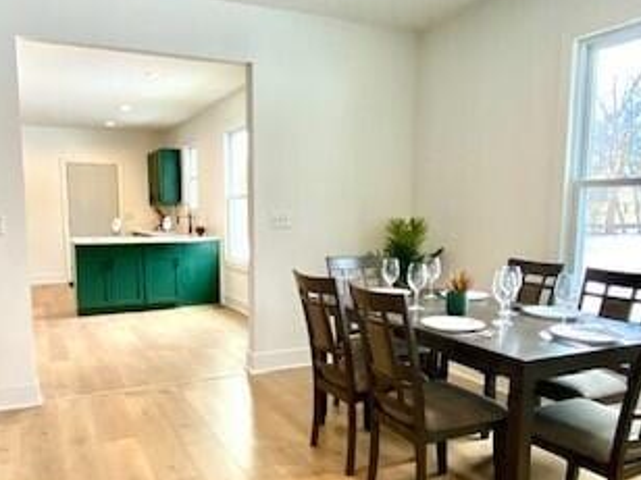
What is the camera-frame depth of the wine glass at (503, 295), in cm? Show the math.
Opposite edges: (507, 265), (498, 326)
Real size parallel to the image plane ≈ 29.4 cm
Apparent size = √((507 − 498)² + (326 − 265)²) = 62 px
Focal length ≈ 550 px
Distance from the camera = focal length × real size / apparent size = 550 × 29.4 / 62 = 260.8 cm
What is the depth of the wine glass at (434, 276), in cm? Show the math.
Opposite edges: (435, 256), (432, 295)
Real size parallel to the image plane ≈ 19.9 cm
Apparent size = √((435 − 432)² + (295 − 256)²) = 39 px
Distance from the camera = focal length × real size / apparent size = 550 × 19.9 / 39 = 280.6 cm
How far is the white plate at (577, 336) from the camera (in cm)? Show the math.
Opposite edges: (546, 332), (617, 340)
Real size parallel to the image plane ≈ 28.3 cm
Apparent size = √((617 − 546)² + (340 − 332)²) = 71 px
Distance from the camera = focal length × real size / apparent size = 550 × 28.3 / 71 = 219.2 cm
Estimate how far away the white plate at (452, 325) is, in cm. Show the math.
Opposite edges: (419, 321), (486, 327)
Real size parallel to the image plane ≈ 29.1 cm
Apparent size = √((486 − 419)² + (327 − 321)²) = 67 px
Distance from the camera = focal length × real size / apparent size = 550 × 29.1 / 67 = 238.9 cm
